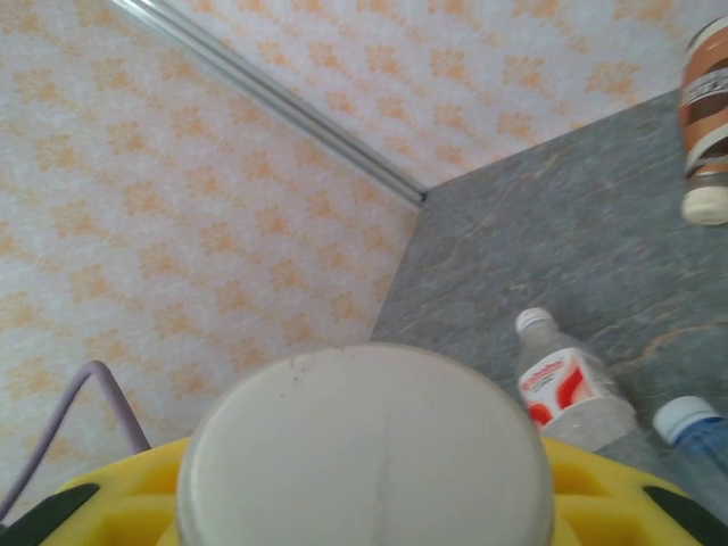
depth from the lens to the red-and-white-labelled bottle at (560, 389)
Looks like 31.4 centimetres.
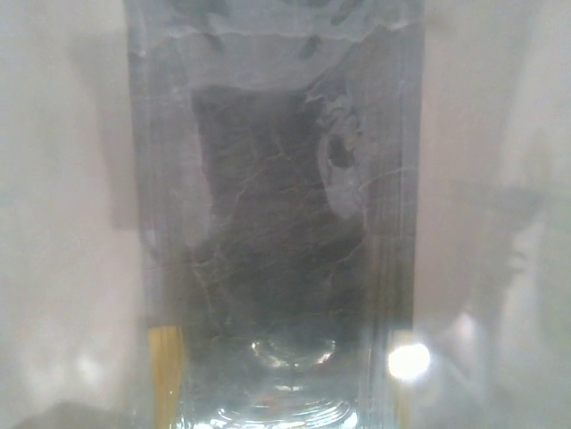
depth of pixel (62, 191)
Looks like 8.9 centimetres.
